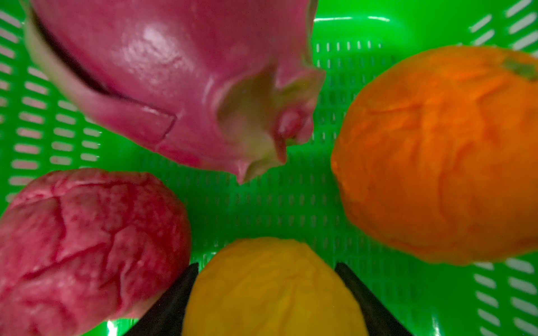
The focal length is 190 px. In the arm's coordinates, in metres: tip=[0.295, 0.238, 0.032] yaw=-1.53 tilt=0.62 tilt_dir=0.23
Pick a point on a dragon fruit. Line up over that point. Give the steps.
Dragon fruit: at (197, 76)
Going straight down, the gripper lands at: (268, 273)
Gap right in the image ≈ -0.010 m
Gap up in the image ≈ 0.063 m
Image right, in the arm's axes = (cos(yaw), sin(yaw)) = (cos(-1.53), sin(-1.53)) = (0.041, -0.999)
Image up, in the arm's axes = (-sin(yaw), cos(yaw)) = (0.999, 0.041)
Move = gap right × image right + gap up × image up = -0.010 × (0.041, -0.999) + 0.063 × (0.999, 0.041) = (0.063, 0.013) m
Target = tip + move = (0.295, 0.238) + (0.063, 0.013) = (0.358, 0.251) m
Distance to move = √(0.063² + 0.013²) = 0.064 m
Lined up to begin with (within 0.02 m)? 0.064 ≥ 0.02, so no
